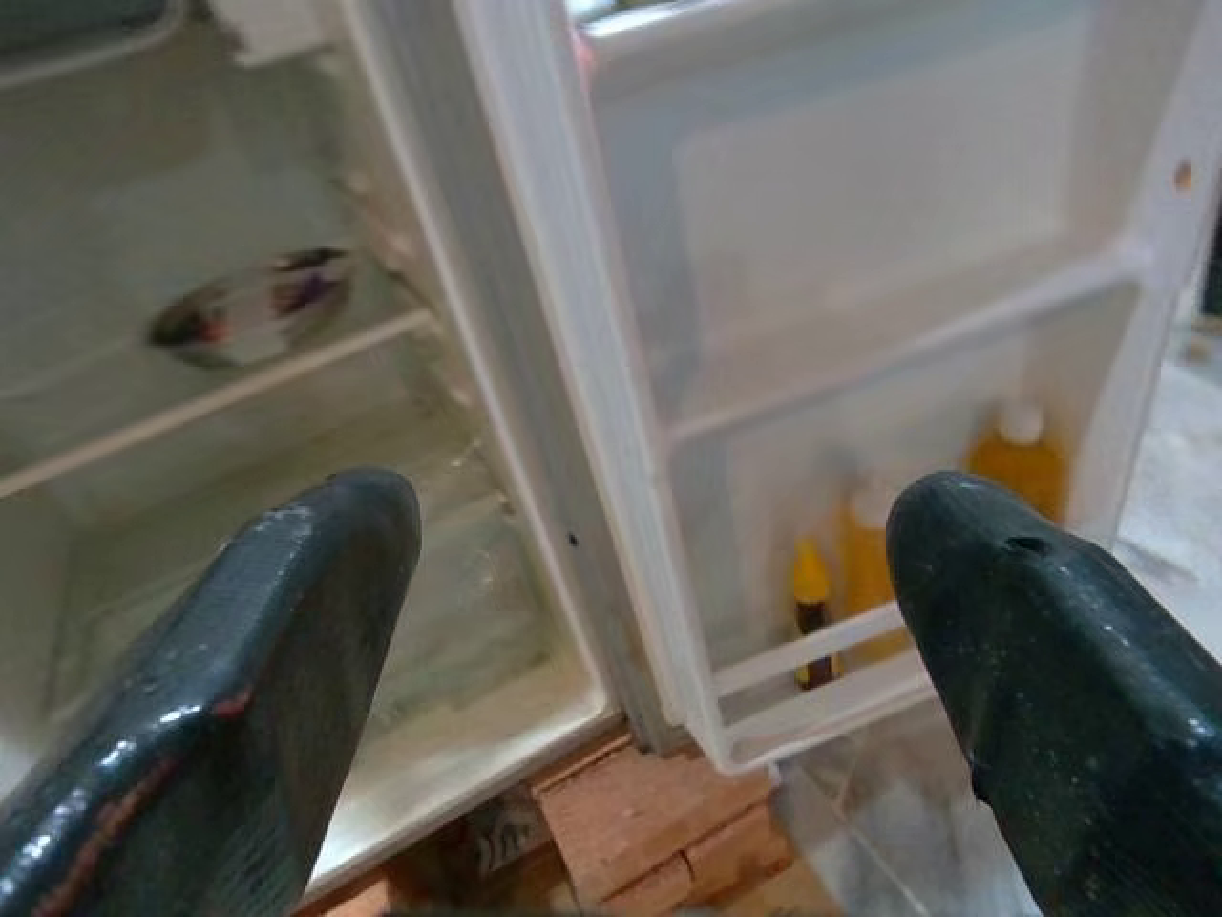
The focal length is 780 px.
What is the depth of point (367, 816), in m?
0.703
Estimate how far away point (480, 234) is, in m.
0.398
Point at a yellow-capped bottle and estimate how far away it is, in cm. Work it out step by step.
Pixel: (1016, 453)
Endpoints: (991, 430), (1066, 475)
Size in pixels = sqrt((1066 - 991)^2 + (475 - 430)^2) = 87 px
Physical size: about 6.4 cm
Depth = focal length * physical size / size in pixels = 780 * 6.4 / 87 = 57.4 cm
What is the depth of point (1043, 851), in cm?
7.2
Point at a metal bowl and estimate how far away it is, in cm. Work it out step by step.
Pixel: (197, 329)
Endpoints: (167, 349), (352, 277)
Size in pixels = sqrt((352 - 167)^2 + (349 - 277)^2) = 199 px
Physical size: about 15.7 cm
Depth = focal length * physical size / size in pixels = 780 * 15.7 / 199 = 61.5 cm
